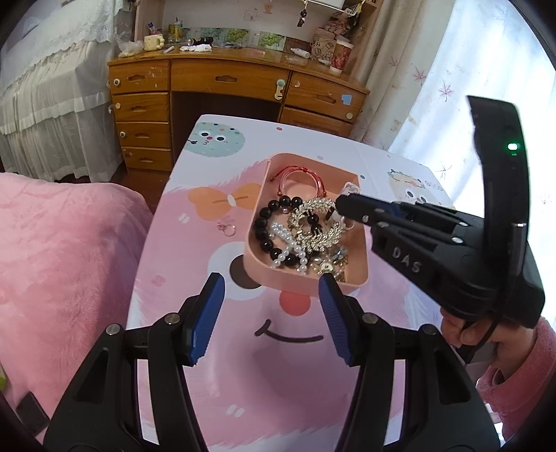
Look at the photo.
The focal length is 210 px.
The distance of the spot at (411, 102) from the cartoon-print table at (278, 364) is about 763 mm.
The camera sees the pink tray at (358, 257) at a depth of 223 mm.
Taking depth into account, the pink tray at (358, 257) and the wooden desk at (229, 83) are 819 mm apart.
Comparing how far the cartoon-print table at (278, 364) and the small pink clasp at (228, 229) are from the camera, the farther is the small pink clasp.
